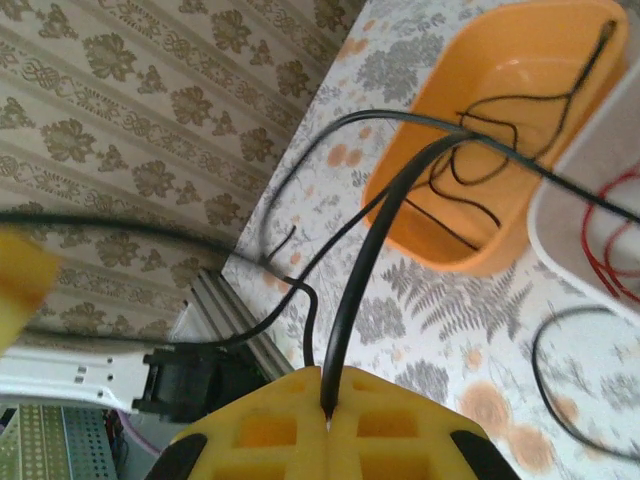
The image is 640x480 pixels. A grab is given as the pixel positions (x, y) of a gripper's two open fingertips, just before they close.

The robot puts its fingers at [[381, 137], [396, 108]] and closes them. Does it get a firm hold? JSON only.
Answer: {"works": true}

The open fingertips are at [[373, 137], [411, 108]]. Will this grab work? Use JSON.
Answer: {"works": true}

